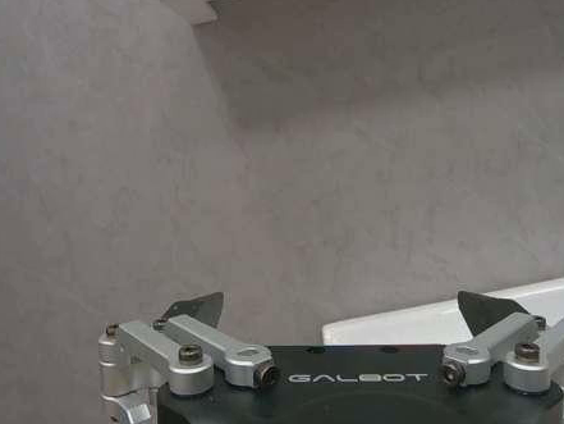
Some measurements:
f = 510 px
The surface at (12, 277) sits 605 millimeters from the camera.
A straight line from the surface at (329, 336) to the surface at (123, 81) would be 365 millimeters long.
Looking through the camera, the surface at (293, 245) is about 583 millimeters away.
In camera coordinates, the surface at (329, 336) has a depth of 581 millimeters.
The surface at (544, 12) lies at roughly 517 millimeters from the camera.
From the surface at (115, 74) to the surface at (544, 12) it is 472 millimeters.
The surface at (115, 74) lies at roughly 553 millimeters from the camera.
